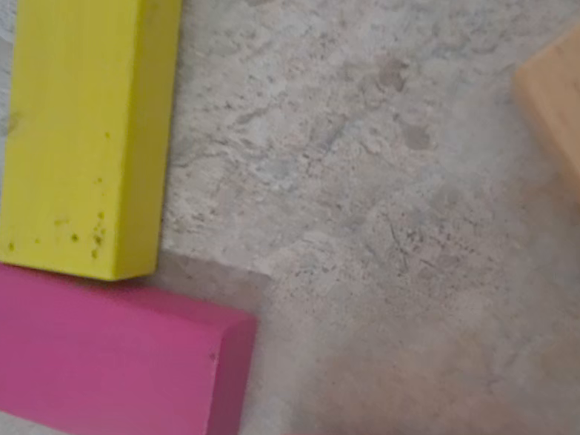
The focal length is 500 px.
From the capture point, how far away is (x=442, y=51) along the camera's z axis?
0.329ft

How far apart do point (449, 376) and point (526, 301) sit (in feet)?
0.072

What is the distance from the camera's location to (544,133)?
3.22 inches

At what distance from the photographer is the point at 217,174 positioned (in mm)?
122

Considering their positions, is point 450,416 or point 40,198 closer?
point 450,416

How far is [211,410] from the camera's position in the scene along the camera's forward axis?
0.107 m

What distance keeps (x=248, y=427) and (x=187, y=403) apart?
1.8 centimetres

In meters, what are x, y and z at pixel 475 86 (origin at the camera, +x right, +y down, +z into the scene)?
(0.038, -0.025, 0.098)

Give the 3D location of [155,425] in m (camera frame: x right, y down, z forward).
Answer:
(-0.025, 0.040, 0.111)

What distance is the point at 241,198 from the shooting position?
119 millimetres

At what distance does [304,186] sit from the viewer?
0.113 meters

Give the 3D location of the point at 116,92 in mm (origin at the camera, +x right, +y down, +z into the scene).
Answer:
(-33, -24, 114)

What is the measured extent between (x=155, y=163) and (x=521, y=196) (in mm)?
81

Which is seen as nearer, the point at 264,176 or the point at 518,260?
the point at 518,260

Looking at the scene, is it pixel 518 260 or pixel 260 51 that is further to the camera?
pixel 260 51

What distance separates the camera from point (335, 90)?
11.0 cm

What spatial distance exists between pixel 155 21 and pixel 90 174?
3.3cm

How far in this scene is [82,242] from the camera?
4.63 inches

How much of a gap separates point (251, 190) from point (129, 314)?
0.034m

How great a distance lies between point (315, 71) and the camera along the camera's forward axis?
112mm
